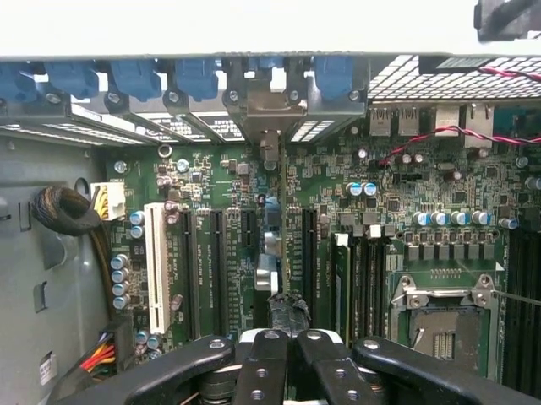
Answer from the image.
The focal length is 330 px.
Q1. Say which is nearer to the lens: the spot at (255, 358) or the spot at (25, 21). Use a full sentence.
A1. Comparing how far the spot at (255, 358) and the spot at (25, 21) are from the camera, the nearer is the spot at (25, 21).

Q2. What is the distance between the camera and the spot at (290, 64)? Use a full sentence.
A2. The camera is separated from the spot at (290, 64) by 4.3 inches.

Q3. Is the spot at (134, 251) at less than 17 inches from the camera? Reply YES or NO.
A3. YES

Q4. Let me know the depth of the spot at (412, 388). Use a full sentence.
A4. From the viewpoint of this photo, the spot at (412, 388) is 3.5 inches away.

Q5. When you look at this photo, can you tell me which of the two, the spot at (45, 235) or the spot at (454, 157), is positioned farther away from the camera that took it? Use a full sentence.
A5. Between the spot at (45, 235) and the spot at (454, 157), the object deeper in the scene is the spot at (454, 157).

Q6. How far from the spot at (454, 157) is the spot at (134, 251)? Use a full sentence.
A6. distance from the spot at (134, 251) to the spot at (454, 157) is roughly 8.9 inches

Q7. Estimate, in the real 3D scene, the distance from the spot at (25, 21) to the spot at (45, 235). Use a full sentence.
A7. As the crow flies, the spot at (25, 21) to the spot at (45, 235) is 5.3 inches.

